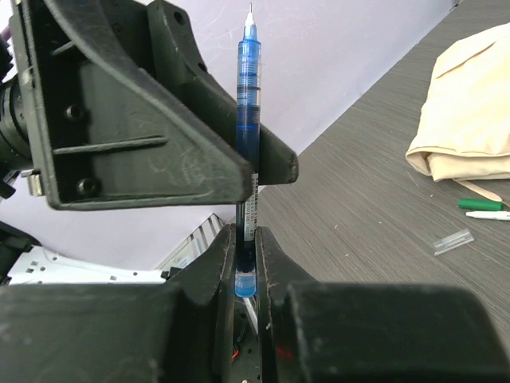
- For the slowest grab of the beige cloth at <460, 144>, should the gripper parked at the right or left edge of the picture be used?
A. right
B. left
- B. left
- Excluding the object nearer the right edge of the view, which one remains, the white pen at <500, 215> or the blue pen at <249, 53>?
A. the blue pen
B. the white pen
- A. the blue pen
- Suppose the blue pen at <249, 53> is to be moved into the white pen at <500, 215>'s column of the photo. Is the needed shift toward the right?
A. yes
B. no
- A. yes
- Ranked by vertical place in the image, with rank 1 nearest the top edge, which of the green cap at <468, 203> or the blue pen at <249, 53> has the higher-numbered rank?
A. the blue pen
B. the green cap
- B. the green cap
